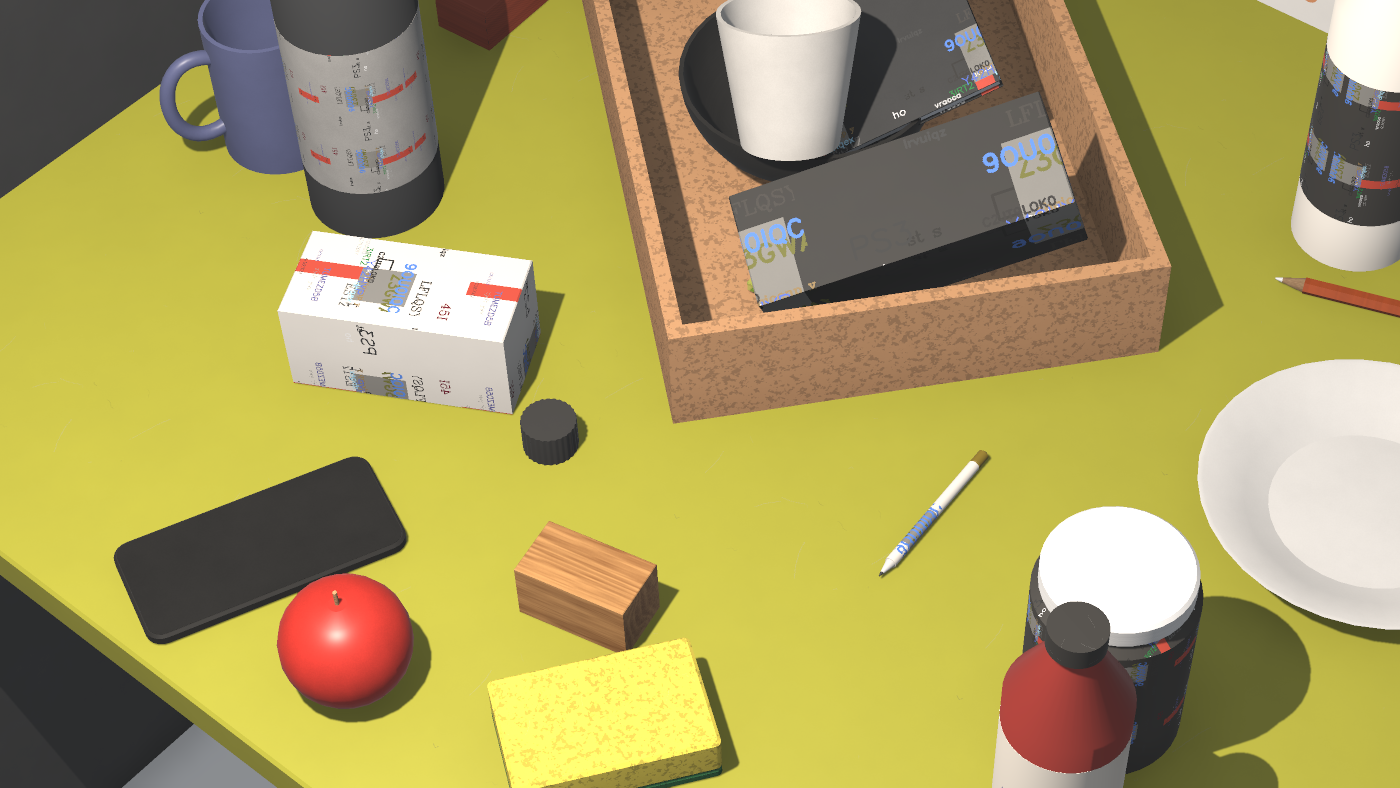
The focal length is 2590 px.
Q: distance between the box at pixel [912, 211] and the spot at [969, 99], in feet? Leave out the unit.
0.5
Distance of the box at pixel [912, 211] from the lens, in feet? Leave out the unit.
5.0
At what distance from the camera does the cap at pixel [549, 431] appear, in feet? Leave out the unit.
5.0
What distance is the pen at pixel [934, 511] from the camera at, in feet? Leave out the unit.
4.9
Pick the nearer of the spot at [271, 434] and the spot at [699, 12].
spot at [271, 434]
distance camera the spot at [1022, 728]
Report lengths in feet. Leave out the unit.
4.1
